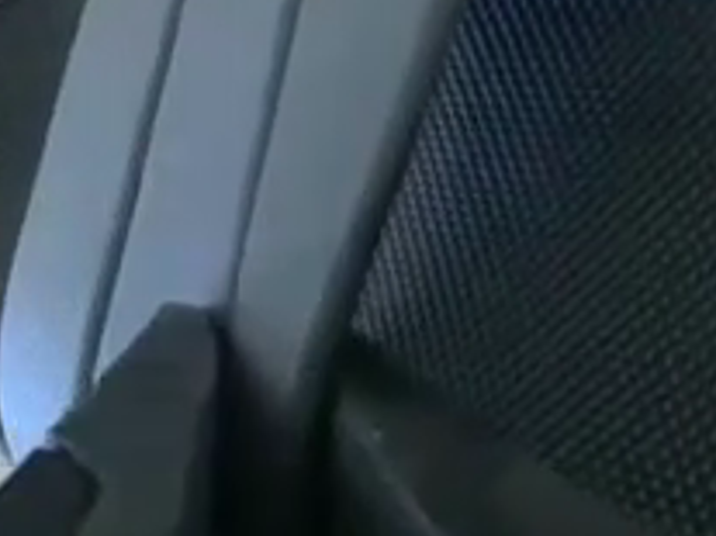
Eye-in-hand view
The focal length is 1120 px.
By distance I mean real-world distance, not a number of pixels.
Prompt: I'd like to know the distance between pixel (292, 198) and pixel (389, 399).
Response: Around 2.0 centimetres

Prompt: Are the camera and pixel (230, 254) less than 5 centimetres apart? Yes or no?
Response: No

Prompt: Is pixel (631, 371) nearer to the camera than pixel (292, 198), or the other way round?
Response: Pixel (292, 198)

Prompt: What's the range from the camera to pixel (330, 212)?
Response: Around 9.3 centimetres

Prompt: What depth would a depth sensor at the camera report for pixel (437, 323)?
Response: Around 13.7 centimetres

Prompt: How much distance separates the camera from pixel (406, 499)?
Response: Around 7.1 centimetres

